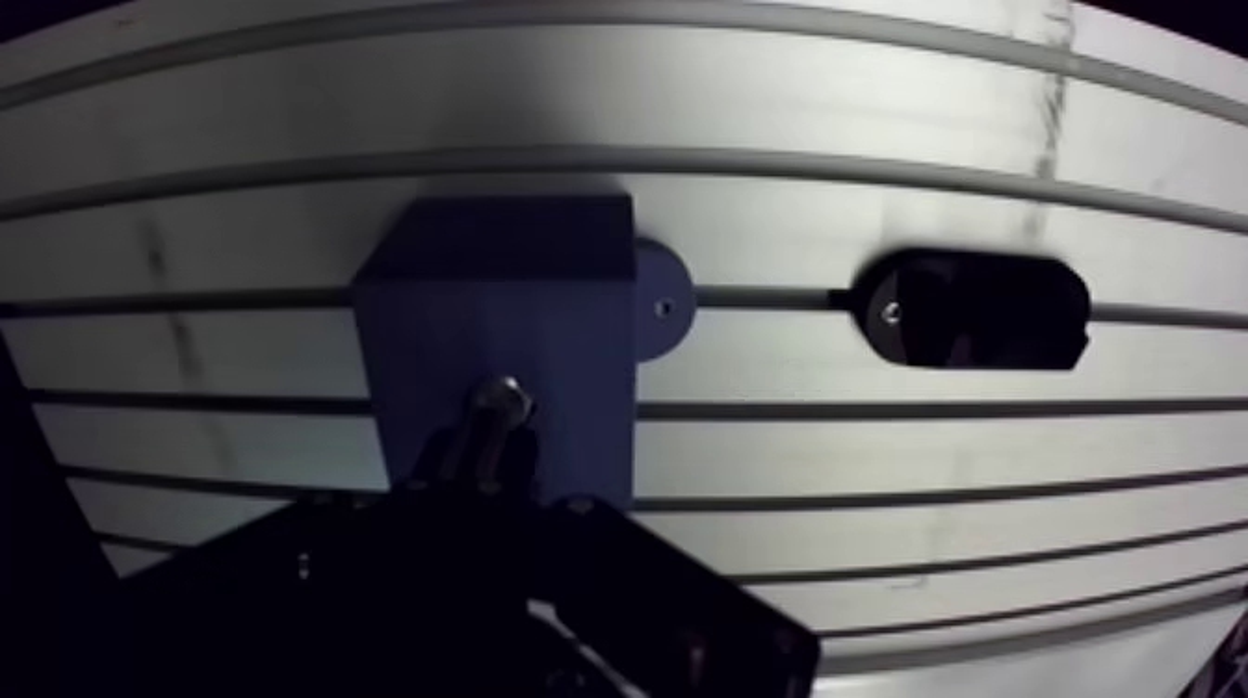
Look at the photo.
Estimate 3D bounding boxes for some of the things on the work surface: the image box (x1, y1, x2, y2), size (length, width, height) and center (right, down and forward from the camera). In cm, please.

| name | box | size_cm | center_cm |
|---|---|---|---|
| black plastic part | [851, 249, 1090, 369] | [9.9, 4.0, 3.3] | [13.3, -1.3, 24.0] |

